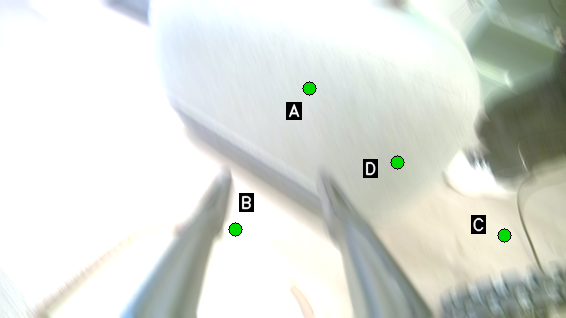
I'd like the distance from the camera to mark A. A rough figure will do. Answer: 28 cm
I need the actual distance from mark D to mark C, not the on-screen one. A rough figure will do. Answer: 60 cm
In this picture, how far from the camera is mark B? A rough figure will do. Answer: 41 cm
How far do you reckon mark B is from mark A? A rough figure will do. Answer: 29 cm
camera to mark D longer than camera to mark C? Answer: no
